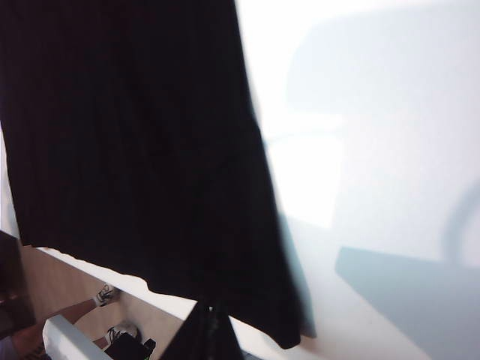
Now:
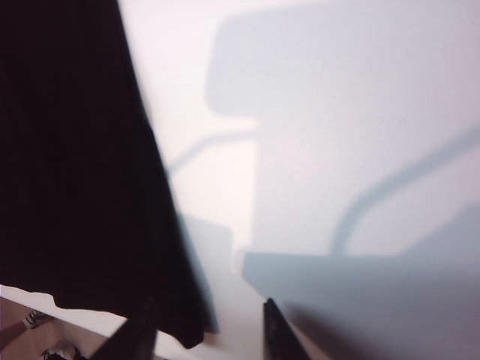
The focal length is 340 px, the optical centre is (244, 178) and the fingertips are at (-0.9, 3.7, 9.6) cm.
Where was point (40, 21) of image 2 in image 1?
[151, 22]
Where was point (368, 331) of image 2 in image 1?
out of view
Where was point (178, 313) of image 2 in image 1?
[275, 310]
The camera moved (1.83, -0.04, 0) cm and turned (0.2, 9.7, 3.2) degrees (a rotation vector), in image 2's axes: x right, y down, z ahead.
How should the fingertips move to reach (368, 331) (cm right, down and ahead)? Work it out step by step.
In image 1: out of view, so can't triangulate
Depth: about 9.8 cm
Right of the camera = (x - centre x) * depth / focal length = (368 - 244) * 9.8 / 340 = 3.6 cm
Down from the camera = (y - centre y) * depth / focal length = (331 - 178) * 9.8 / 340 = 4.4 cm
Offset = (right, down, depth) - fingertips = (3.6, 4.4, 9.8) - (-0.9, 3.7, 9.6) = (4.5, 0.7, 0.2) cm
Would closing now pinch that exact spot? maybe
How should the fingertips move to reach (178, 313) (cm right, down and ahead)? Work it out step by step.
In image 1: (275, 310)
Lens distortion: small
Without the rotation = (275, 310) rotated by (-0.2, -9.7, -3.2) degrees = (225, 311)
Parallax in x = 225 - 178 = 47 px
Pixels from centre = 225 - 244 = -19 px
Depth = (focal length * move right - pixels from centre * move ahead) / parallax = (340 * 1.83 - (-19) * 0) / 47 = (622.2 - 0) / 47 = 622.2 / 47 = 13.2 cm
Right of the camera = (x - centre x) * depth / focal length = (178 - 244) * 13.2 / 340 = -2.6 cm
Down from the camera = (y - centre y) * depth / focal length = (313 - 178) * 13.2 / 340 = 5.2 cm
Offset = (right, down, depth) - fingertips = (-2.6, 5.2, 13.2) - (-0.9, 3.7, 9.6) = (-1.7, 1.5, 3.6) cm
Would closing now pinch that exact spot? no
